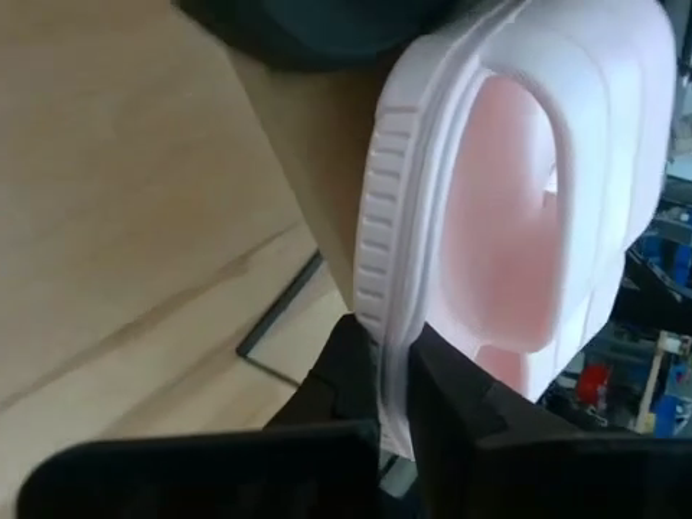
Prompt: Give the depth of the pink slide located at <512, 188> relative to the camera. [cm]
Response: 13.0 centimeters

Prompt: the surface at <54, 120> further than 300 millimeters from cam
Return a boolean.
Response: false

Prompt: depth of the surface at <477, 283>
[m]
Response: 0.129 meters

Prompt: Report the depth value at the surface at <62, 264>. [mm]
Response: 226 millimeters

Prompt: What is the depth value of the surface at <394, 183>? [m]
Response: 0.090 meters

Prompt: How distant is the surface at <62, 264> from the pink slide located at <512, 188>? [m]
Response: 0.208 meters

